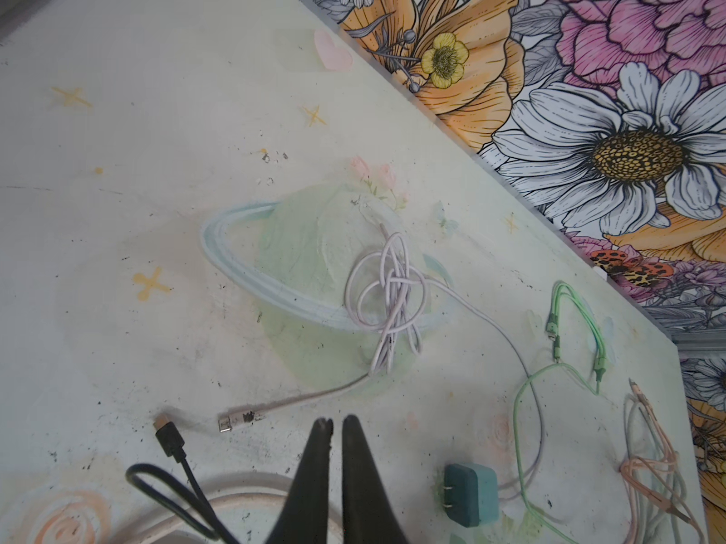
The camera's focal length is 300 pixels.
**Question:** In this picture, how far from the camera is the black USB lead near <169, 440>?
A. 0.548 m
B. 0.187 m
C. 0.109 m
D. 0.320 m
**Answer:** B. 0.187 m

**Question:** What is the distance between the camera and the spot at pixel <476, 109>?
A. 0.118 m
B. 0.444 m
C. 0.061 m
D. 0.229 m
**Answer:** B. 0.444 m

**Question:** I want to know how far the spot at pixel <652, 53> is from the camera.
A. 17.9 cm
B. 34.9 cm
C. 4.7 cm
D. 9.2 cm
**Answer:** B. 34.9 cm

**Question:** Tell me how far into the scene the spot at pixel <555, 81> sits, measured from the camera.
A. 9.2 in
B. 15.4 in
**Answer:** B. 15.4 in

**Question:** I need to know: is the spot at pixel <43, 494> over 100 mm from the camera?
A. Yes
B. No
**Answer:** A. Yes

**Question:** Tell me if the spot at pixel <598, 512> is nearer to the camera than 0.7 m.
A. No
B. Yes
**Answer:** B. Yes

